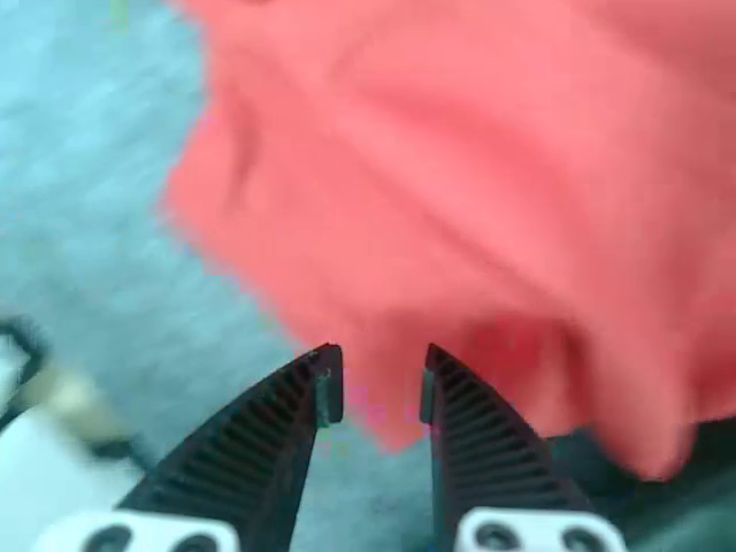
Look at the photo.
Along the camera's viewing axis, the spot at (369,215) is 140 mm out.
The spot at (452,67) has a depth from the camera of 125 mm.
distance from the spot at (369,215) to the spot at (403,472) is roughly 93 mm
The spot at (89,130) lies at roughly 128 mm from the camera.
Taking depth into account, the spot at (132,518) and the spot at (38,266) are 97 mm apart.
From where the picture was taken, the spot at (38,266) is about 143 mm away.
